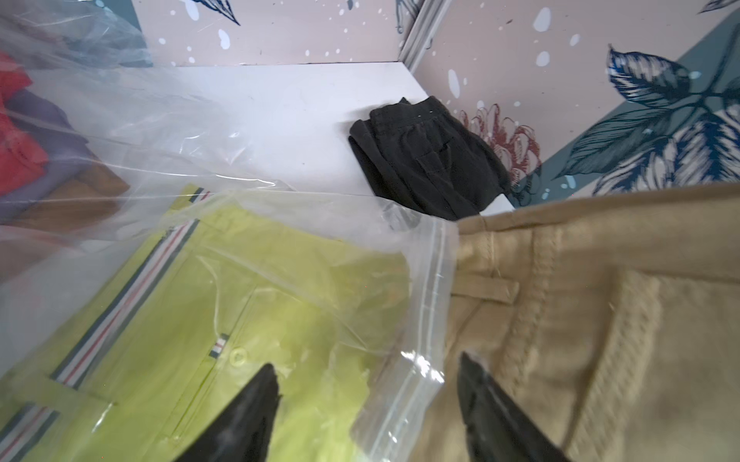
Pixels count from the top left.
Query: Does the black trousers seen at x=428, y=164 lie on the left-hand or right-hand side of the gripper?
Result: Right
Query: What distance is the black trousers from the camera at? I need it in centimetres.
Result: Roughly 45.4 cm
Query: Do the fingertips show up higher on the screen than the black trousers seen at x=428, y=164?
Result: No
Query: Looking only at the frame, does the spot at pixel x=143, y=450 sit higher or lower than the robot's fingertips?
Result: Lower
